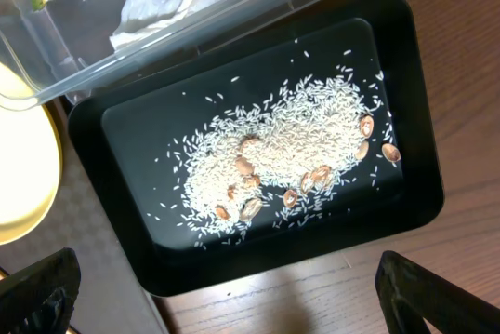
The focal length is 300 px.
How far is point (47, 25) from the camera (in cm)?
25.2
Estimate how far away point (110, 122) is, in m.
0.28
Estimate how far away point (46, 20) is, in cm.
25.1
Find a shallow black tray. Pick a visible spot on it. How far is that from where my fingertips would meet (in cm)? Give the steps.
Where the fingertips would meet: pixel (223, 277), depth ≈ 9.5 cm
Shallow black tray: pixel (126, 122), depth ≈ 27.5 cm
Forward = object depth - fingertip depth = 27.5 - 9.5 = 18.0 cm
Right of the fingertips ≈ -8.8 cm
Down from the fingertips ≈ -7.5 cm
Straight-line distance = sqrt(forward^2 + right^2 + down^2) = sqrt(18.0^2 + (-8.8)^2 + (-7.5)^2) = 21.4 cm
